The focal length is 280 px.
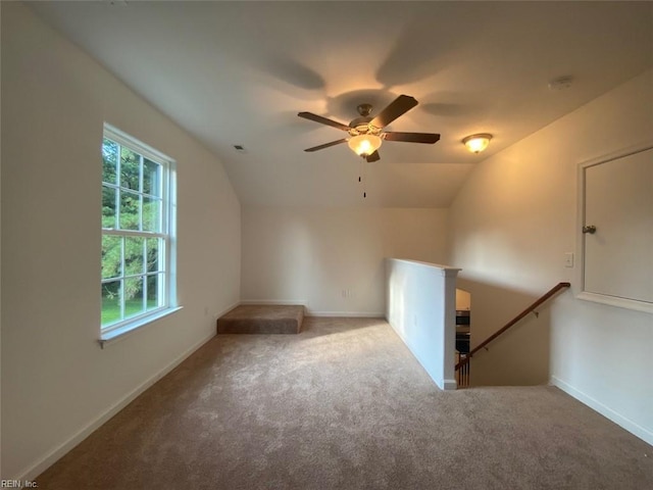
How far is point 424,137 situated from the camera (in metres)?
2.29

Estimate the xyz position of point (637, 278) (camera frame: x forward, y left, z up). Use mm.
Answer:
(1963, -2187, -233)

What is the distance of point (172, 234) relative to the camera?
292cm

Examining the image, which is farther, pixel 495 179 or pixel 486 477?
pixel 495 179

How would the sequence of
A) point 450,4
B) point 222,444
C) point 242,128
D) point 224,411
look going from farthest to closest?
point 242,128 → point 224,411 → point 222,444 → point 450,4

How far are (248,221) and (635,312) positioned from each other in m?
4.86

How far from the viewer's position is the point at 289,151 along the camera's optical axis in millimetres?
3574

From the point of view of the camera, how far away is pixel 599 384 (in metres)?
2.18

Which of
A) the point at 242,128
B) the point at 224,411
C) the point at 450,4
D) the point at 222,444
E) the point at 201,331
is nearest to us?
the point at 450,4

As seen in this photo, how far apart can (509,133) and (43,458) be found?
14.8 feet

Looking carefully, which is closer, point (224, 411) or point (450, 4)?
point (450, 4)

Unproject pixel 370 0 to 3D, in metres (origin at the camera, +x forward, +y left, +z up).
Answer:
(1.39, -0.22, 1.22)

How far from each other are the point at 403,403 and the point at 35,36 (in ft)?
11.1

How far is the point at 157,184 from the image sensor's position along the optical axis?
2.83m

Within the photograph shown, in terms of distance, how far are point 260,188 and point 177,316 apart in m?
2.45

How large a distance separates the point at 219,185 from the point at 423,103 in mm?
2931

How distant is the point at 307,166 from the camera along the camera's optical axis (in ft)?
13.7

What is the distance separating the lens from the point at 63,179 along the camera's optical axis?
1.69 metres

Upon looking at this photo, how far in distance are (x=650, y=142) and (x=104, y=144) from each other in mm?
3884

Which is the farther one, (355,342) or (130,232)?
(355,342)

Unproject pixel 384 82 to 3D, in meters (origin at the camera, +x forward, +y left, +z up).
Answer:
(2.04, -0.42, 1.19)

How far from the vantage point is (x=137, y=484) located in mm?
1479

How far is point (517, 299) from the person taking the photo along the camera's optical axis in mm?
3104
